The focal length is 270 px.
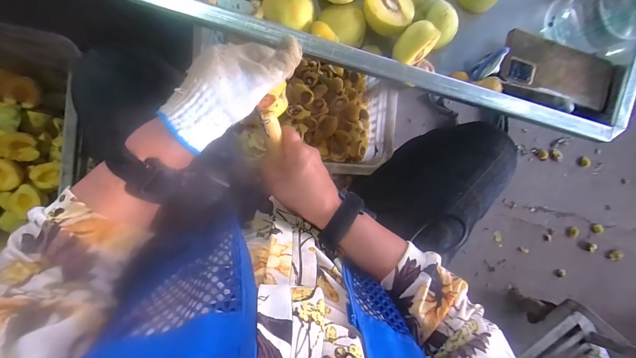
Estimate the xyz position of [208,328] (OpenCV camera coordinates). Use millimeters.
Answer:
(-67, 91, 167)

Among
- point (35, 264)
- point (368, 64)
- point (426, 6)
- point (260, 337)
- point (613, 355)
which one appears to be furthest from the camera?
point (613, 355)

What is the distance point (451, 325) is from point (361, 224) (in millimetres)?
124

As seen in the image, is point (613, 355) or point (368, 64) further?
point (613, 355)

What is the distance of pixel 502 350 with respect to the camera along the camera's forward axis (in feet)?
0.827

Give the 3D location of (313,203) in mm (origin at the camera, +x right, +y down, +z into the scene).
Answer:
(-5, 26, 286)

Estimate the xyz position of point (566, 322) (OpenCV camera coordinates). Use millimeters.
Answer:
(719, 415, 789)

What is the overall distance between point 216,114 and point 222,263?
12.6cm

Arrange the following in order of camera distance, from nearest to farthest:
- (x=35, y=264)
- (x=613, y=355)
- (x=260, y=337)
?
(x=260, y=337) < (x=35, y=264) < (x=613, y=355)

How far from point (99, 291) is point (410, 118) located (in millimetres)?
774

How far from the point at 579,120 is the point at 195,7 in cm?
51.5

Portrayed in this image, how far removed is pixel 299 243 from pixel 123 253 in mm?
154

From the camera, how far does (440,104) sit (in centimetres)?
79.9

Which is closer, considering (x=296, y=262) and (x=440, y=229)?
(x=296, y=262)

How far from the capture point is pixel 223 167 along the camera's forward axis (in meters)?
0.286

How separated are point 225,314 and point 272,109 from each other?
20.6cm

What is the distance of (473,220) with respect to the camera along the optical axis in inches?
15.62

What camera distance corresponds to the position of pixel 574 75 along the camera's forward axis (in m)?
0.373

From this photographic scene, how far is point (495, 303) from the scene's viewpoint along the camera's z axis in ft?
2.991

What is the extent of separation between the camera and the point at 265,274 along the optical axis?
23.3 cm

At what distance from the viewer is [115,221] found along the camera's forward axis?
22.8cm

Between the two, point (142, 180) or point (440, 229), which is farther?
point (440, 229)

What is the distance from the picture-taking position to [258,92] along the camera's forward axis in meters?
0.250
